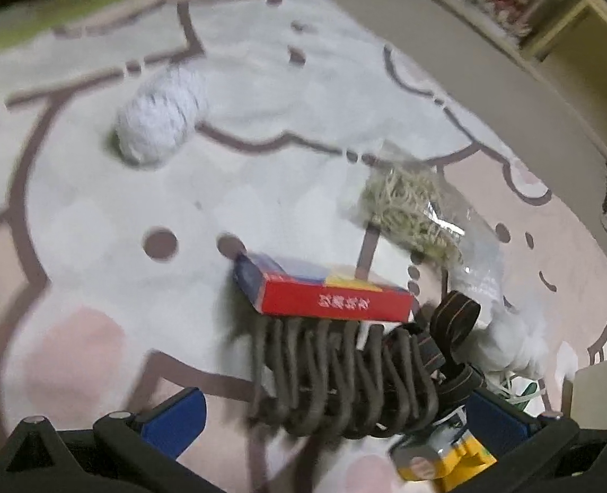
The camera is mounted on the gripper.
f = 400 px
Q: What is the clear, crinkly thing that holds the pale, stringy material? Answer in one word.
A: bag
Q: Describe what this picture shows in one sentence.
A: A gripper with blue pads reaches over a cartoon-patterned cloth scattered with a red box, a dark ribbed object, a clear bag of pale stringy material and a white bundle.
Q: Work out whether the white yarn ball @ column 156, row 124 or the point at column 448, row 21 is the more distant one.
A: The point at column 448, row 21
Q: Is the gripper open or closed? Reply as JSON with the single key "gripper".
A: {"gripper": "open"}
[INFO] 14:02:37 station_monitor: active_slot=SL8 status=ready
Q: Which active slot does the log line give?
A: The active slot is SL8.
